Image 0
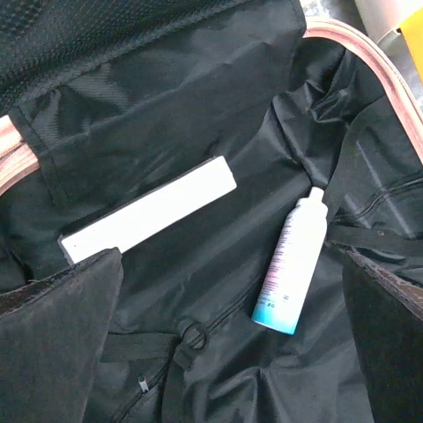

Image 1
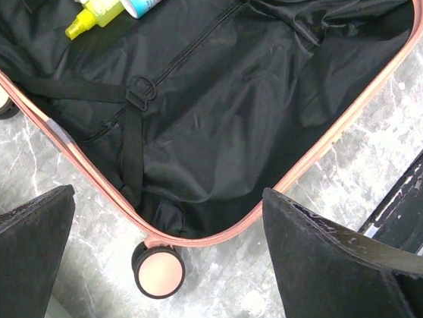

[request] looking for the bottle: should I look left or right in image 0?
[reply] right
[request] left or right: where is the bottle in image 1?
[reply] left
